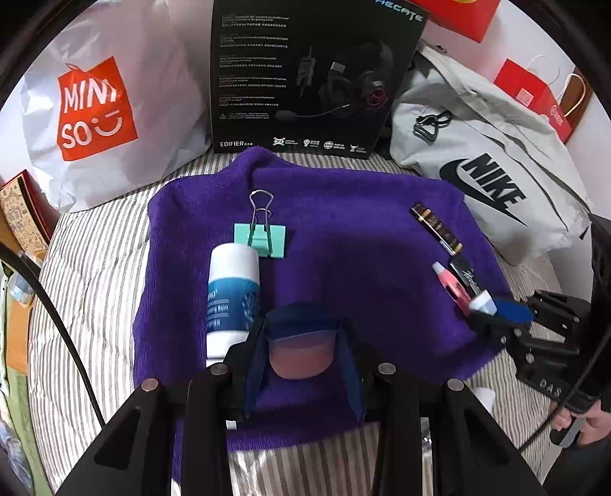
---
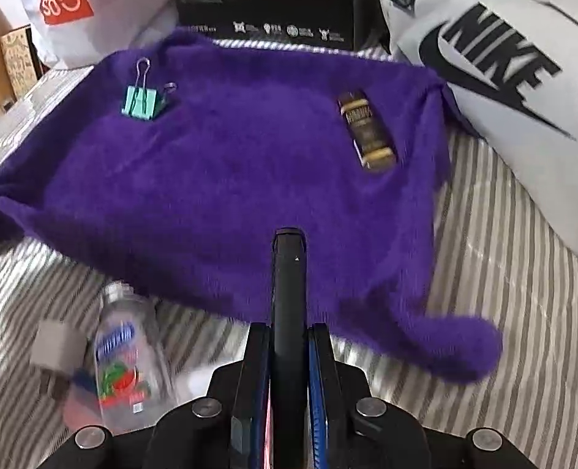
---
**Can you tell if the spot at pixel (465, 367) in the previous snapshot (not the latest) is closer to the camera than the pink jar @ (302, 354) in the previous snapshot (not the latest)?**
No

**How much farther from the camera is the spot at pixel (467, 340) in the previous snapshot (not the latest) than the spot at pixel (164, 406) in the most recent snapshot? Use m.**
0.041 m

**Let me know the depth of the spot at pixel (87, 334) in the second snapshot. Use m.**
0.207 m

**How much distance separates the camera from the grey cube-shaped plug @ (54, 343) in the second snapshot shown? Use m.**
0.178 m

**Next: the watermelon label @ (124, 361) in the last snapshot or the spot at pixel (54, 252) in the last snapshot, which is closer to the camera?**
The watermelon label @ (124, 361) in the last snapshot

